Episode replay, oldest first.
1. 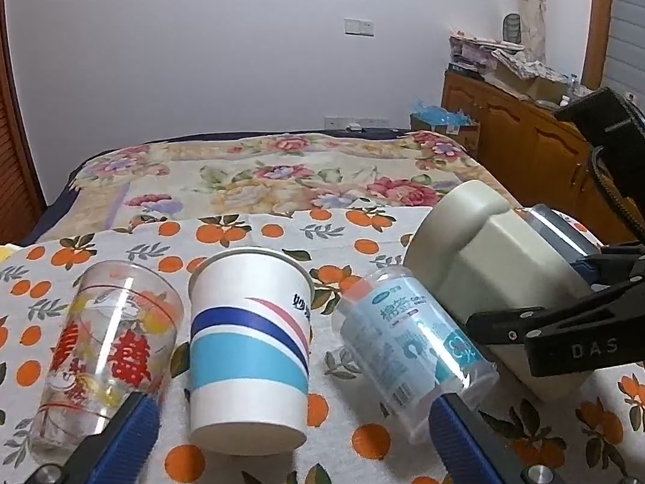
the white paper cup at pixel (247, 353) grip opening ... 5 cm.
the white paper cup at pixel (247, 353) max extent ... 10 cm.
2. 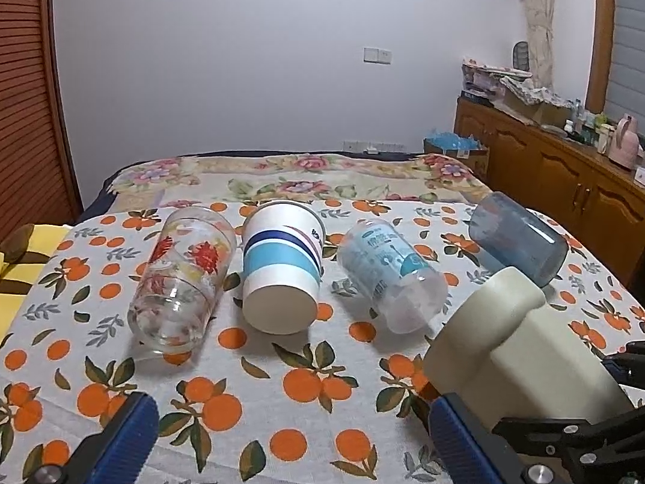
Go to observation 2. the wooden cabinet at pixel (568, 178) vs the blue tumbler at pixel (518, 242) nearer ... The blue tumbler.
